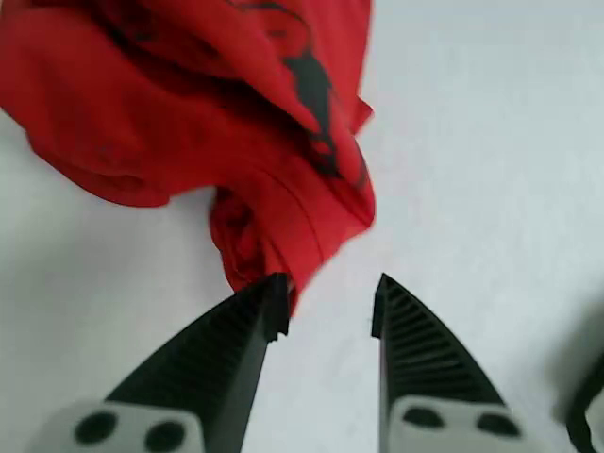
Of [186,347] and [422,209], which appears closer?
[186,347]

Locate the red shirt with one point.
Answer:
(190, 95)

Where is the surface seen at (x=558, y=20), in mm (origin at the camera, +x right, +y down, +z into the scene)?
(160, -133, 274)

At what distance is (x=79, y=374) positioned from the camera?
210 millimetres

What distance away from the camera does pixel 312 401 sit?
22.7cm

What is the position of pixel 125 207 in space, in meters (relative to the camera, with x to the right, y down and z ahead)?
(-0.096, -0.010, 0.221)

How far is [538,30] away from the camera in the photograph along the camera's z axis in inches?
10.68

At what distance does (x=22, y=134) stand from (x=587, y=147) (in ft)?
1.07

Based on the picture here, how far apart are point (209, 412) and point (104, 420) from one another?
0.059 ft

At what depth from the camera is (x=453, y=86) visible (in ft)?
0.85

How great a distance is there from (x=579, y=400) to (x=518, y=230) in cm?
10.1

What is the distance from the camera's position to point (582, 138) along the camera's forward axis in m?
0.27

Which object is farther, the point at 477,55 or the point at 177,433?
the point at 477,55

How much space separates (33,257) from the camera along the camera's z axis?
211mm

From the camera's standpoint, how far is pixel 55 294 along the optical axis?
21.1 centimetres

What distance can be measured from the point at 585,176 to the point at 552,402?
0.14 m

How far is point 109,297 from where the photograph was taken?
215 mm

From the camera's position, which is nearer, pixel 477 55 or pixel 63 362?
pixel 63 362
